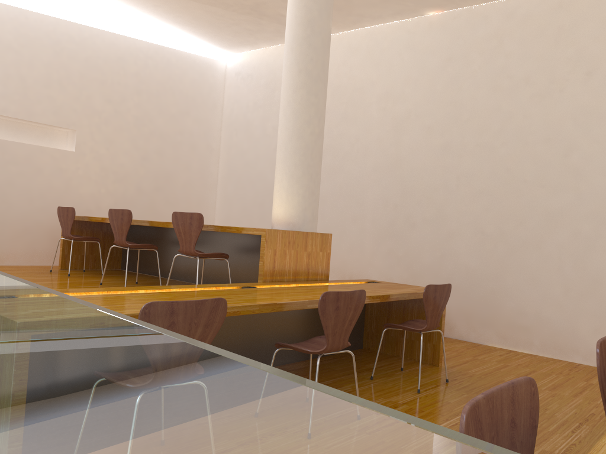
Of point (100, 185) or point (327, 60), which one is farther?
point (100, 185)

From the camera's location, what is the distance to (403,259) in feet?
19.2

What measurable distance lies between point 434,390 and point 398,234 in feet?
8.71

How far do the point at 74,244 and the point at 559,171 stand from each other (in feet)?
16.6

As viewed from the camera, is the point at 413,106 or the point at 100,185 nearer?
the point at 413,106

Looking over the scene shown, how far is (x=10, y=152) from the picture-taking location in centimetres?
580

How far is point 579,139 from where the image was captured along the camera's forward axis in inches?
187

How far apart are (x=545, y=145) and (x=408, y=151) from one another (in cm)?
146

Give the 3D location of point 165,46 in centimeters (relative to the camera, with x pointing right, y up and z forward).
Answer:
(-189, 248, 722)

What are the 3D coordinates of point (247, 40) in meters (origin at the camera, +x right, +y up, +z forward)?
(-0.77, 2.58, 7.26)

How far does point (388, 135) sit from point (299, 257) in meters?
2.64

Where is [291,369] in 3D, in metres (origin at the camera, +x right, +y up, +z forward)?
(-0.08, -1.01, 3.72)

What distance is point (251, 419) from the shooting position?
75 cm

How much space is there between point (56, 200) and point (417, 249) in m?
4.23

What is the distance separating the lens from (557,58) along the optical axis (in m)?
4.90

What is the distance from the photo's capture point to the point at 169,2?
20.3 ft

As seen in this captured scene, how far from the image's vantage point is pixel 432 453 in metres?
0.54

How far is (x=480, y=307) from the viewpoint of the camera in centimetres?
524

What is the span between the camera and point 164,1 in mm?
6177

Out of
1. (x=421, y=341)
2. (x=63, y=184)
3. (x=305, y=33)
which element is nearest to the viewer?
(x=421, y=341)

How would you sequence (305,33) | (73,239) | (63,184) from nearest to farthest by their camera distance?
(305,33) < (73,239) < (63,184)

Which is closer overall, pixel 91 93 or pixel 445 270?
pixel 445 270

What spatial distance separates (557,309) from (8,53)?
621 centimetres
